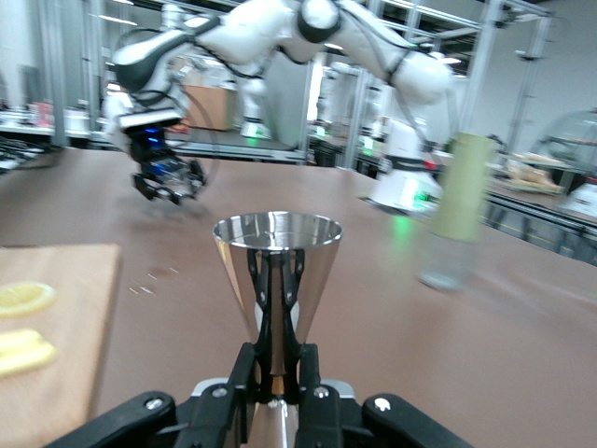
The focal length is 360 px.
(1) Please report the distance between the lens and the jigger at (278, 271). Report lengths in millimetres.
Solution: 108 mm
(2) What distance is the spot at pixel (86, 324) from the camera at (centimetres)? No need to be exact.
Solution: 34 cm
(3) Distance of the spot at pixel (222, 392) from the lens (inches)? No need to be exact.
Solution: 5 in
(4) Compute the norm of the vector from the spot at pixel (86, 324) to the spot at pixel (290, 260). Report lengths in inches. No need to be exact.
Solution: 13 in
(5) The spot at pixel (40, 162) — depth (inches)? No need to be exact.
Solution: 42 in
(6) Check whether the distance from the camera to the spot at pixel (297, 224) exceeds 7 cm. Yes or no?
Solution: Yes
